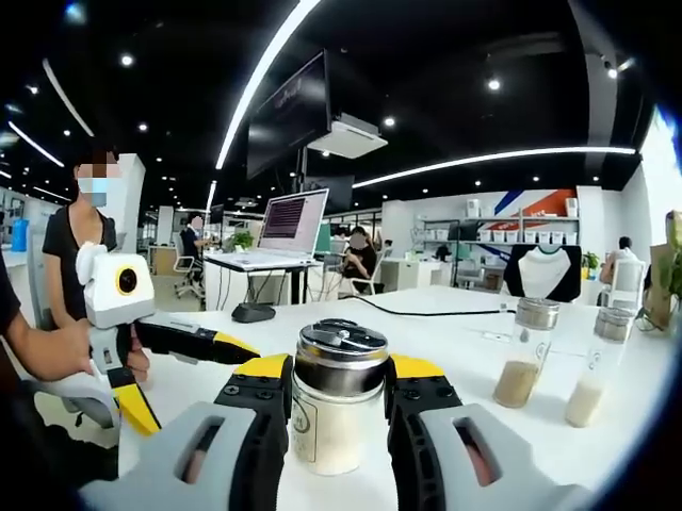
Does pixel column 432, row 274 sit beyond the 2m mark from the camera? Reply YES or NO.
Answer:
YES
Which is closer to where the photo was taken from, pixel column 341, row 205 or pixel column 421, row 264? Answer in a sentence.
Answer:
It's pixel column 341, row 205.
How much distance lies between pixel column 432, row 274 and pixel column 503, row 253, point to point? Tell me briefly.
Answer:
Roughly 1.96m.
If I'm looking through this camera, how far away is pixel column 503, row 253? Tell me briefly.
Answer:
Estimated at 3.83m.
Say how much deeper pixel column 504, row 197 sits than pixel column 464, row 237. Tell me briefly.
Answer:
By about 0.70m.
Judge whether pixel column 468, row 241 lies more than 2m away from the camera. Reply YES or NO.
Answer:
YES
